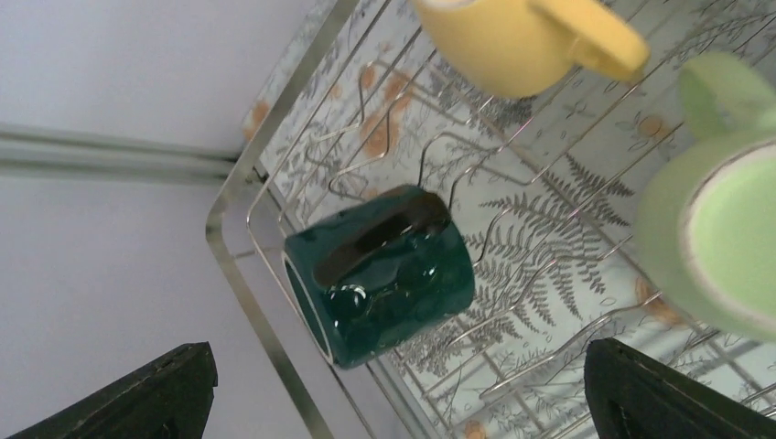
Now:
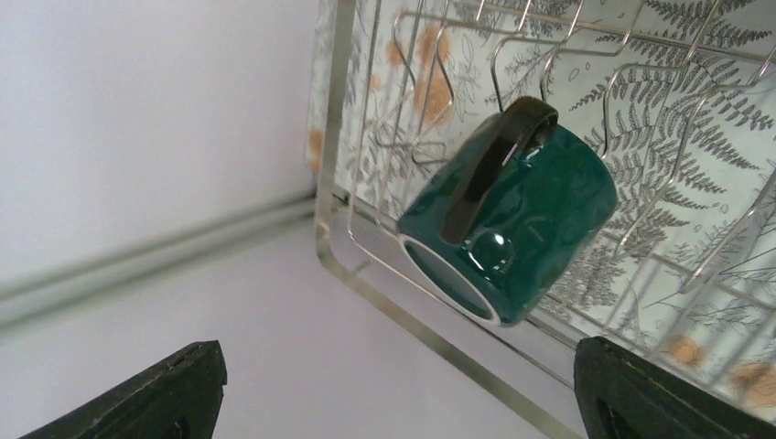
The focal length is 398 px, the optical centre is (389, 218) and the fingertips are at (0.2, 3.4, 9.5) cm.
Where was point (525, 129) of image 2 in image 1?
[422, 219]
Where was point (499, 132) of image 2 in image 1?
[402, 210]
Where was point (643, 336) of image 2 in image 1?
[452, 411]
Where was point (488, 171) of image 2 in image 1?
[379, 236]
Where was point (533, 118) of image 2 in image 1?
[430, 213]
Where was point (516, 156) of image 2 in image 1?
[408, 234]
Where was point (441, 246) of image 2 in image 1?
[309, 281]
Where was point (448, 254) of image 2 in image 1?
[313, 291]
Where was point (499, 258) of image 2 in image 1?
[351, 313]
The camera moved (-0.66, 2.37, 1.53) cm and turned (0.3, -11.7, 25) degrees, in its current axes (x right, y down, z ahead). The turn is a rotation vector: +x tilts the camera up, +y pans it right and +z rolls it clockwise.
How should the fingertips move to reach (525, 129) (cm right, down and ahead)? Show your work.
Match in image 1: (422, 219)
Lens distortion: small
With the camera's turn undone = (422, 219) rotated by (-0.3, 11.7, -25) degrees = (501, 189)
Shift in y = 189 - 129 = 60 px
Pixels from centre = 189 - 218 = -29 px
Depth = (focal length · move down - pixels from centre · move ahead) / shift = (398 · 2.37 - (-29) · 1.53) / 60 = (943.26 - (-44.37)) / 60 = 987.63 / 60 = 16.5 cm
Right of the camera = (x - centre x) · depth / focal length = (525 - 389) · 16.5 / 398 = 5.6 cm
Down from the camera = (y - centre y) · depth / focal length = (129 - 218) · 16.5 / 398 = -3.7 cm
Offset = (right, down, depth) - fingertips = (5.6, -3.7, 16.5) - (0.2, 3.4, 9.5) = (5.4, -7.1, 7.0) cm
Between the fingers? no
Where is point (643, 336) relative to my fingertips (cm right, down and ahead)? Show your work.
Match in image 1: (452, 411)
Lens distortion: small
With the camera's turn undone = (452, 411) rotated by (-0.3, 11.7, -25) degrees = (622, 362)
Shift in y = 362 - 336 = 26 px
Pixels from centre = 362 - 218 = 144 px
Depth = (focal length · move down - pixels from centre · move ahead) / shift = (398 · 2.37 - 144 · 1.53) / 26 = (943.26 - 220.32) / 26 = 722.94 / 26 = 27.8 cm
Right of the camera ≈ 18.0 cm
Down from the camera ≈ 8.3 cm
Offset = (right, down, depth) - fingertips = (18.0, 8.3, 27.8) - (0.2, 3.4, 9.5) = (17.8, 4.9, 18.3) cm
Between the fingers? no
